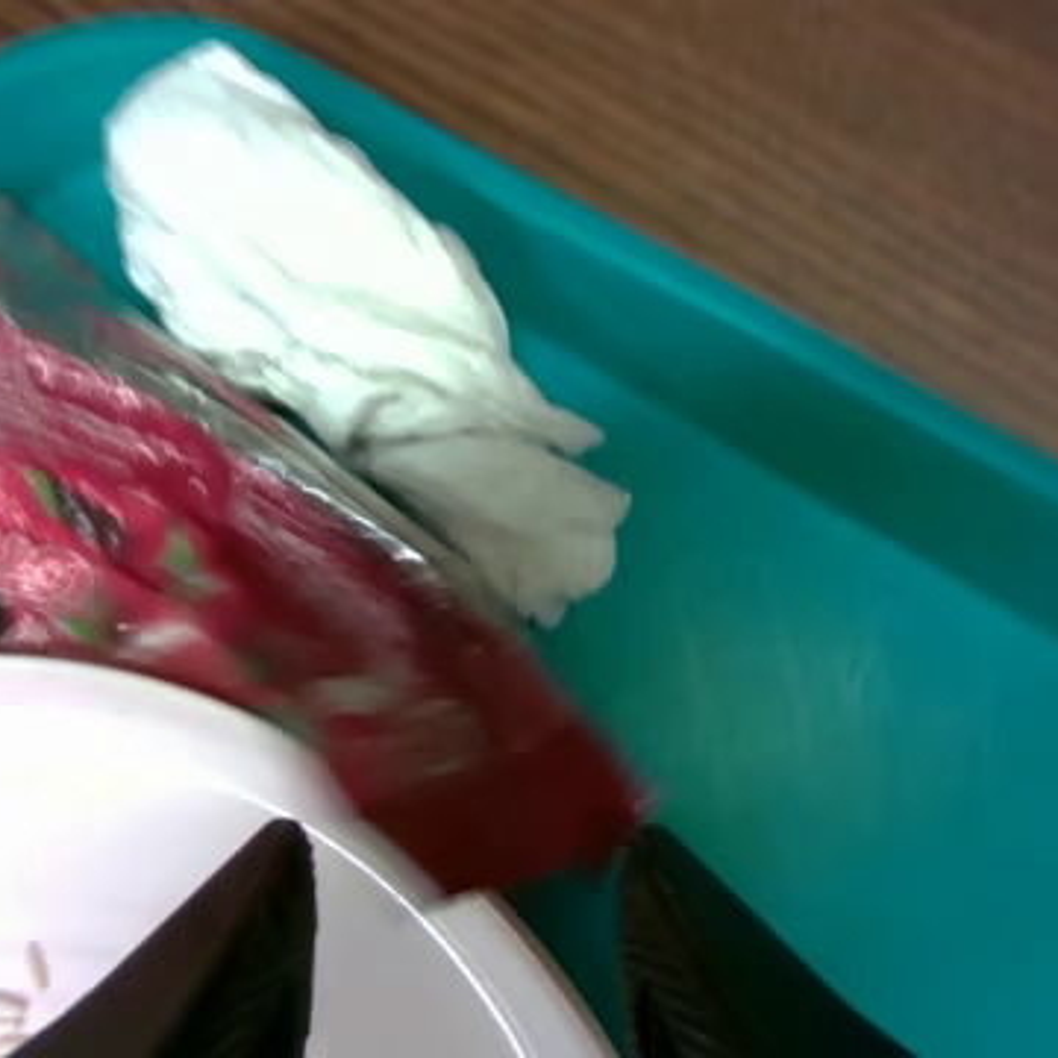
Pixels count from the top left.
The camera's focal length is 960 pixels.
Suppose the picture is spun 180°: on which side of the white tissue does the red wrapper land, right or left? Right
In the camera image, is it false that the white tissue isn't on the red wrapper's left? No
